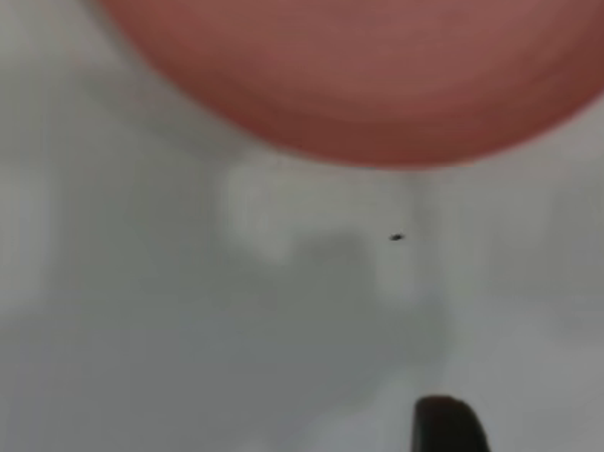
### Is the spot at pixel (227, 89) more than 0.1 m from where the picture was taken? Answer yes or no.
yes

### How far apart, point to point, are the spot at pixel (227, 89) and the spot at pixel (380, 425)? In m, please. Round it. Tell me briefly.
roughly 0.12 m

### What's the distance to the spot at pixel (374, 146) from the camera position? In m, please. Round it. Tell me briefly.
Maybe 0.29 m.

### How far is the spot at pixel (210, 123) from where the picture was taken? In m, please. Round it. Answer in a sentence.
It's roughly 0.29 m from the lens.

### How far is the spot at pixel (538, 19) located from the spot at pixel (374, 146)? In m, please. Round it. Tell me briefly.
0.07 m or so.

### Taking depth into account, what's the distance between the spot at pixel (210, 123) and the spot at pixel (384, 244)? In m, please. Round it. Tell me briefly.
Around 0.07 m, point to point.

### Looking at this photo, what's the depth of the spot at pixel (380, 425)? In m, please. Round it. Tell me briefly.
Looks like 0.31 m.

